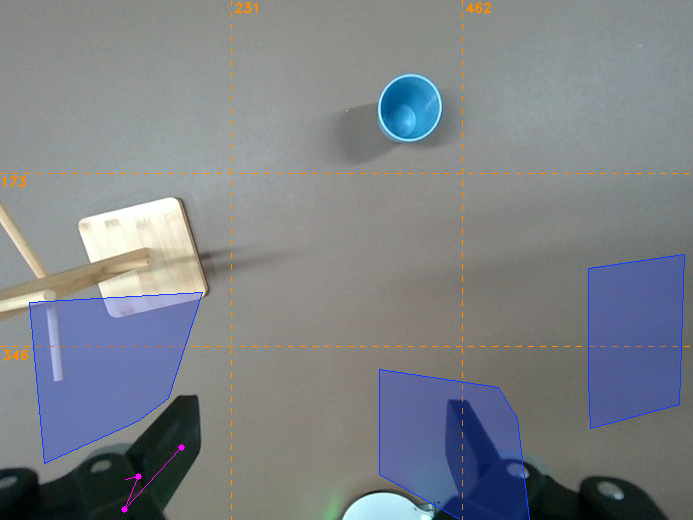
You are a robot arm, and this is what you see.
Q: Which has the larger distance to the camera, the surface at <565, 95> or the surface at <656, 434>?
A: the surface at <656, 434>
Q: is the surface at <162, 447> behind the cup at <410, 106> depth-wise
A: no
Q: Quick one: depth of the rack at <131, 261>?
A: 0.546 m
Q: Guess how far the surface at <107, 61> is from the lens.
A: 0.597 m
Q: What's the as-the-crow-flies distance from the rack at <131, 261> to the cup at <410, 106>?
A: 0.438 m
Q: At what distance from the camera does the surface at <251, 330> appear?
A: 0.667 m
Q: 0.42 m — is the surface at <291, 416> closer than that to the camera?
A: no
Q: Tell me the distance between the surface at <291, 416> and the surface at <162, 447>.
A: 0.603 m
